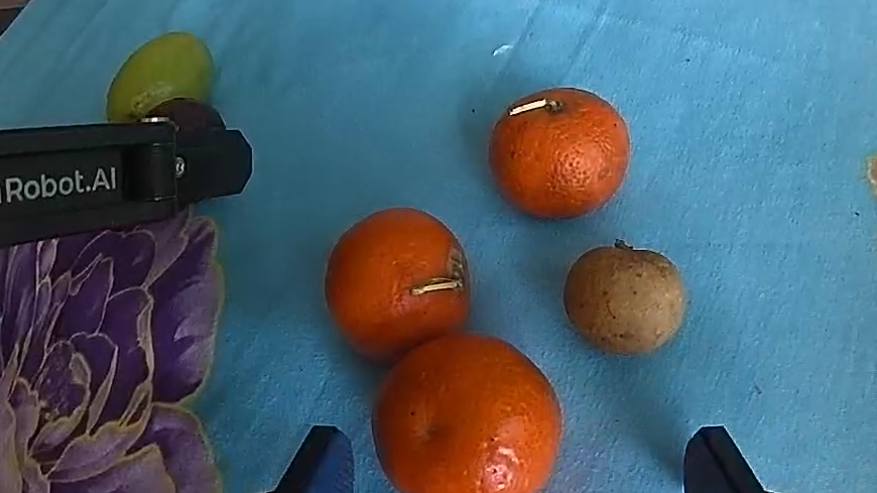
How broad is the brown round fruit at (625,296) in centimeters? Digits only.
3

Tell me the distance between the green fruit at (171,65) and the tangerine at (463,419). Report lengths in centimeters. Digits only.
18

